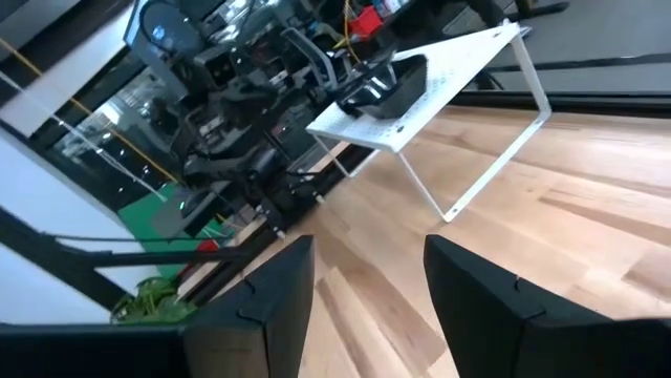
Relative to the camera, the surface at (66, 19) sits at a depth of 9.4 feet.
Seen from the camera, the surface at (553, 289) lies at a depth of 1.0 feet.
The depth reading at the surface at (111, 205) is 11.0 feet.
